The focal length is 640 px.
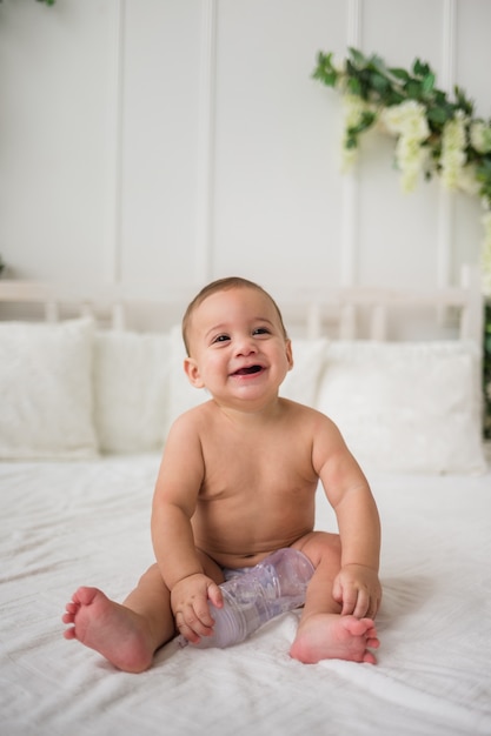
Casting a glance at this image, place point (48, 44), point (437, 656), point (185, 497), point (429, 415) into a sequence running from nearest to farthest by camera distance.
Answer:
point (437, 656), point (185, 497), point (429, 415), point (48, 44)

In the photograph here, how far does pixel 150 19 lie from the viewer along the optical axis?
2346 mm

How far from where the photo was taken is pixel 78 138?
233 centimetres

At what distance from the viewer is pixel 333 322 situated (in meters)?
2.44

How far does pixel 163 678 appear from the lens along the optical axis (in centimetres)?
65

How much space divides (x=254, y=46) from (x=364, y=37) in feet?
1.38

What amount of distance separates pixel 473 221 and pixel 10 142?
5.82ft

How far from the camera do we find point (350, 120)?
2.34 meters

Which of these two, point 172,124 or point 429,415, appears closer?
point 429,415

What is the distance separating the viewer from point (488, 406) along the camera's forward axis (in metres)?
2.42

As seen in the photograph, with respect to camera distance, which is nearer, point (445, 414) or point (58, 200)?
point (445, 414)

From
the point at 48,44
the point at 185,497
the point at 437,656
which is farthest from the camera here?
the point at 48,44

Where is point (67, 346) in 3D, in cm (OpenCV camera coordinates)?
(-54, -7, 192)

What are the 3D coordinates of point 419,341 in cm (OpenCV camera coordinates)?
(68, -10, 248)

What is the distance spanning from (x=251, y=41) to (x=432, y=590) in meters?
2.14

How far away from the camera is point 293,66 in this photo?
2.40m

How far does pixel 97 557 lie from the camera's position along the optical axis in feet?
3.48

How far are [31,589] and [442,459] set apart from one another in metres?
1.27

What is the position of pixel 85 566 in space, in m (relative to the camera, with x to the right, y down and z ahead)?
(-0.26, 0.32, 1.02)

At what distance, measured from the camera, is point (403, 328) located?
248 centimetres

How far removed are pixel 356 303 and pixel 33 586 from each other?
1.68 m

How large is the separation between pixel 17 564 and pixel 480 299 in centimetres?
187

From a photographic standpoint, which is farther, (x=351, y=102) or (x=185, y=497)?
(x=351, y=102)
